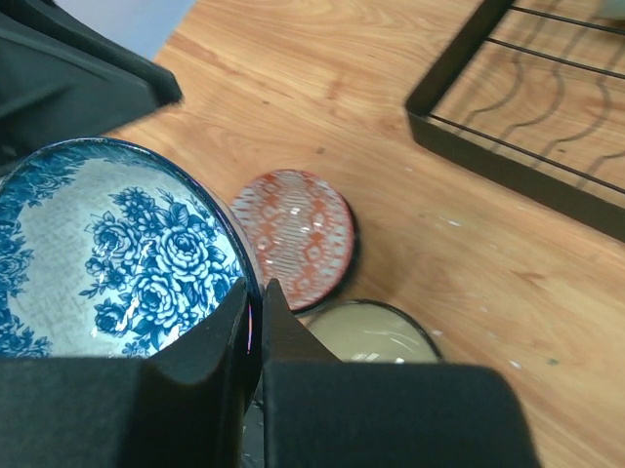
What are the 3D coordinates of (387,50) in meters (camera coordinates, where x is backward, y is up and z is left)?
(-0.476, 0.206, -0.083)

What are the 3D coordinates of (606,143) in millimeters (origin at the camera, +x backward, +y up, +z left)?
(-366, 75, -241)

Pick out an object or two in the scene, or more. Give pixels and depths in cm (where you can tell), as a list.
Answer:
- cream bowl (373, 333): 29.4 cm
- red-patterned bowl (300, 233): 39.0 cm
- black wire dish rack (549, 185)
- blue-and-white floral bowl (109, 253): 16.4 cm

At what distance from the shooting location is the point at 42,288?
6.41 inches

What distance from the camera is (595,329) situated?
0.329 metres

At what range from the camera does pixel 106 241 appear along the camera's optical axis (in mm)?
162

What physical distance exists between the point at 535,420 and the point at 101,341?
309 mm

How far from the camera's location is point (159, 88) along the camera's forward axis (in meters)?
0.170

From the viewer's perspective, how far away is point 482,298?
36.1 centimetres

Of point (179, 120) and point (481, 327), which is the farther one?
point (179, 120)

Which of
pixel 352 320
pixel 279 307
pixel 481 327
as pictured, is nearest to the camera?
pixel 279 307

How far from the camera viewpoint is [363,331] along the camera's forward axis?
0.297 meters

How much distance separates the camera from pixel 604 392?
314mm

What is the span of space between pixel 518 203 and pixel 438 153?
0.258 ft

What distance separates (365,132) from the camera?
0.452 metres

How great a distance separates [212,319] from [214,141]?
458 millimetres

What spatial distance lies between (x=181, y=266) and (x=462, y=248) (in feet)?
0.936
